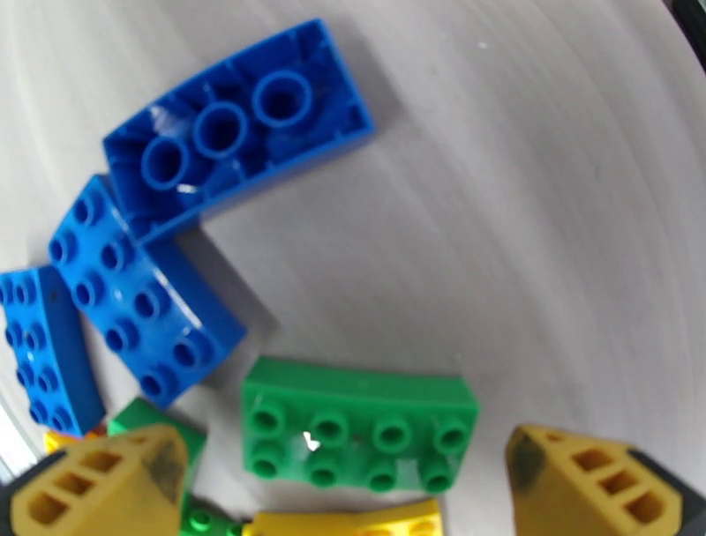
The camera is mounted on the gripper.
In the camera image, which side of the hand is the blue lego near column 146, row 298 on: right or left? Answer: Left
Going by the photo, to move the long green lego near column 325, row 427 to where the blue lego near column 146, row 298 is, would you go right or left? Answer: Left
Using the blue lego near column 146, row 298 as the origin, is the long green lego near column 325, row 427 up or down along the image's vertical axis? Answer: Down
